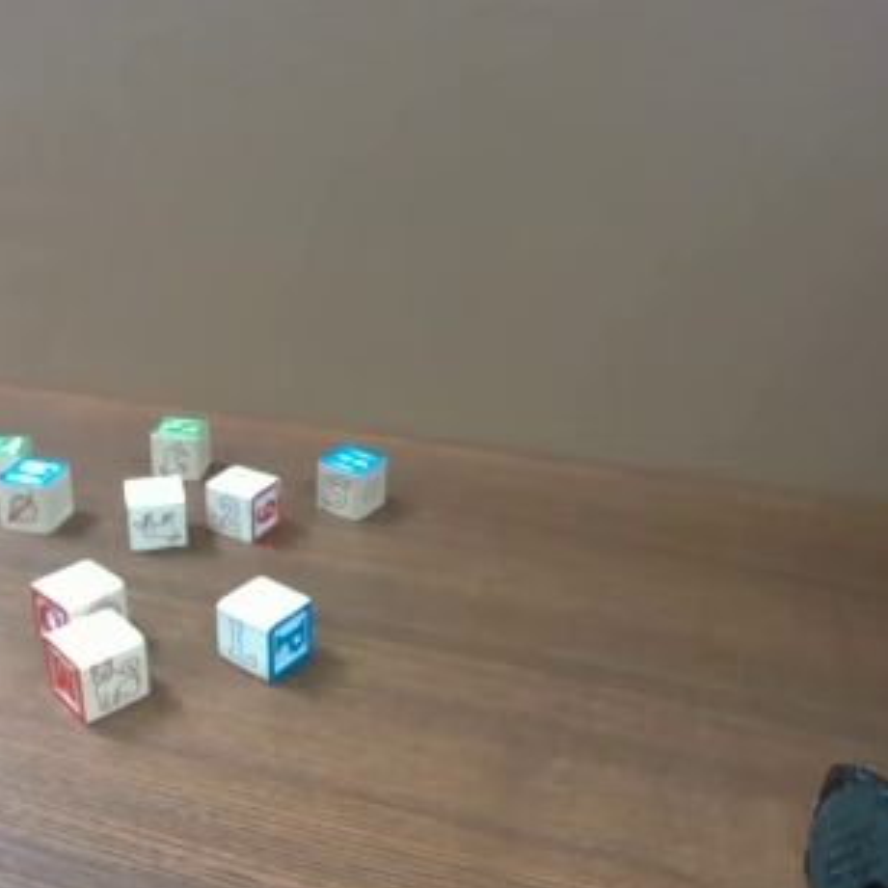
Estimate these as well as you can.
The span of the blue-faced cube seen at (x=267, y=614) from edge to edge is 4.5 centimeters.
